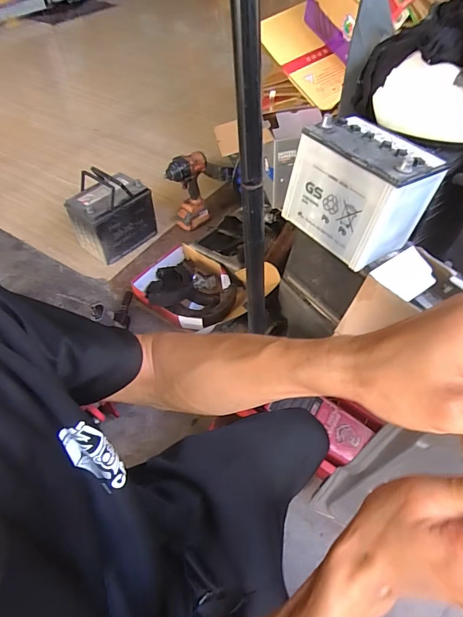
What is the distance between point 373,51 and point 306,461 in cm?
75.9

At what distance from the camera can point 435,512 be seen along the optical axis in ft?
0.704

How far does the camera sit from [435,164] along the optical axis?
0.647 metres

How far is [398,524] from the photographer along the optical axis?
224 mm

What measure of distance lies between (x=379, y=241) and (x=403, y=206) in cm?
7.5

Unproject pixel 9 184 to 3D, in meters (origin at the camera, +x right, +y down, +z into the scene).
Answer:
(-0.939, -0.524, 1.581)

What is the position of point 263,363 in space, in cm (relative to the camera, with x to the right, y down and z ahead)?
(2.5, 4.3, 29.3)

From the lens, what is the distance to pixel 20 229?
1.409 m

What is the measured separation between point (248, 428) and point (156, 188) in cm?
133.9

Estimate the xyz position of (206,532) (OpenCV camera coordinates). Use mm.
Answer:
(-38, 339, 565)

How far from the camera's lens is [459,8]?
0.667 metres

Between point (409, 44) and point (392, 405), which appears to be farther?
point (409, 44)

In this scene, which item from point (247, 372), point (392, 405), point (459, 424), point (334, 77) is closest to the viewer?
point (459, 424)

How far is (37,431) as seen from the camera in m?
0.261

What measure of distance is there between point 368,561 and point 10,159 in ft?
6.577

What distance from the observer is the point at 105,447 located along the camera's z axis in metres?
0.318

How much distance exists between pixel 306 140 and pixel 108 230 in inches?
29.58

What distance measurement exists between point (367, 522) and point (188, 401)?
0.607 feet

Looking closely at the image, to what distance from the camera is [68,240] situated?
4.520 feet

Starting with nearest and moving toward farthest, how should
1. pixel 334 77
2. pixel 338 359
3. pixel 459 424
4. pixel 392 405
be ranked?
pixel 459 424, pixel 392 405, pixel 338 359, pixel 334 77

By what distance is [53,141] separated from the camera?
170.5 cm

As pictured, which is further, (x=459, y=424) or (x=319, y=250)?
(x=319, y=250)

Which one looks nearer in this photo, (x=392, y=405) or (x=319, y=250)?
(x=392, y=405)
